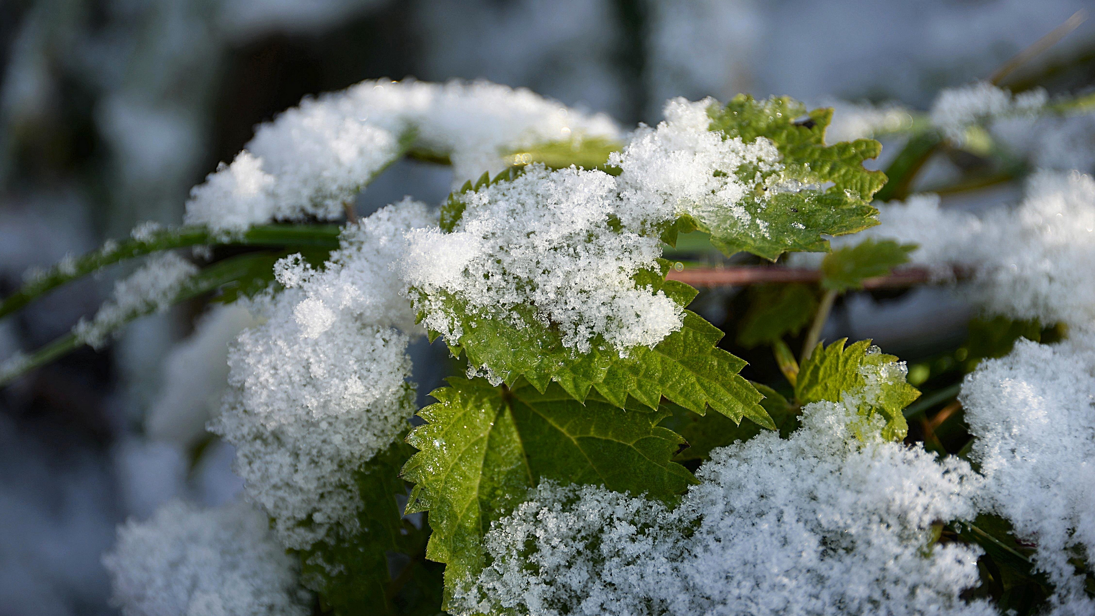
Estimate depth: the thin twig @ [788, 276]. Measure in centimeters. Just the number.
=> 13.0
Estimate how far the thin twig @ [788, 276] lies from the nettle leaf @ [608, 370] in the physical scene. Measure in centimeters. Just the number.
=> 5.7
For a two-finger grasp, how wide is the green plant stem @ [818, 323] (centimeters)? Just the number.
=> 0.2
